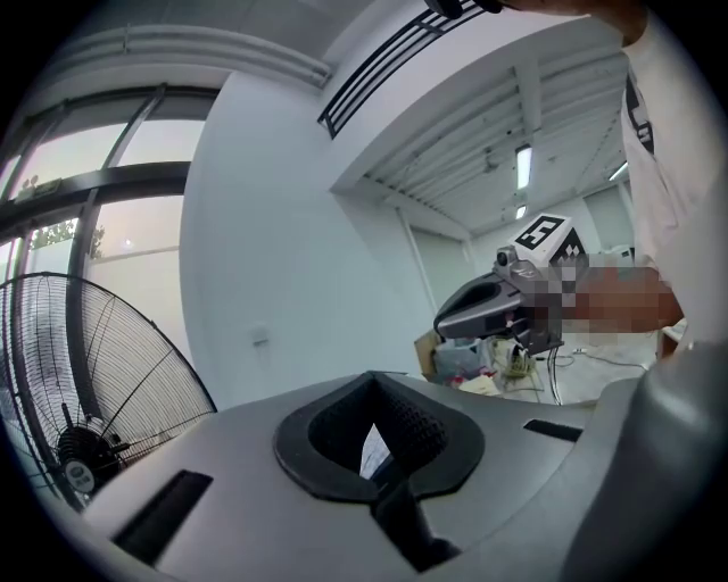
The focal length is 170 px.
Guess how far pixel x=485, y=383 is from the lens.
100 cm
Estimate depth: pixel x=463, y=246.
491 cm
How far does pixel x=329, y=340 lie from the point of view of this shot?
114 cm
